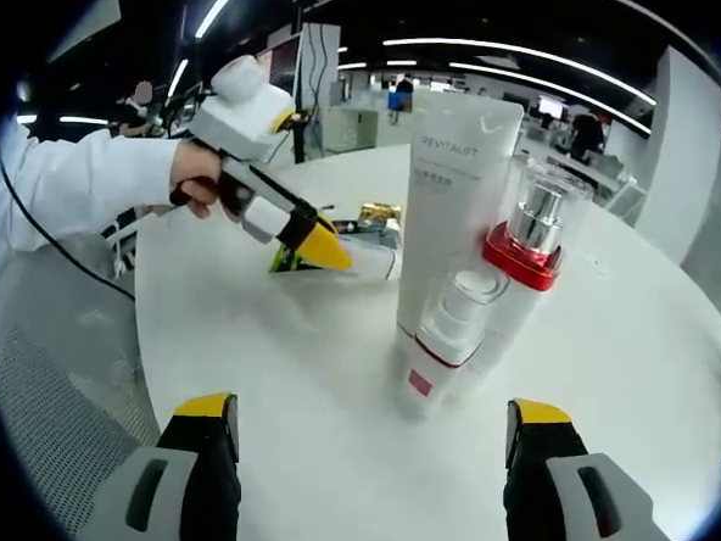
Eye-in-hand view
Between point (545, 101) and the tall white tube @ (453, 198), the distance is 536.2 cm.
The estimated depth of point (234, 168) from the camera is 16.2 cm.
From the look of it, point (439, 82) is 403.3 cm from the camera.
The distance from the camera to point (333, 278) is 27.6 cm.
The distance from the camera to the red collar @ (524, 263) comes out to 9.2 cm.
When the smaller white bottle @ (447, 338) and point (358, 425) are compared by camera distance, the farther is point (358, 425).
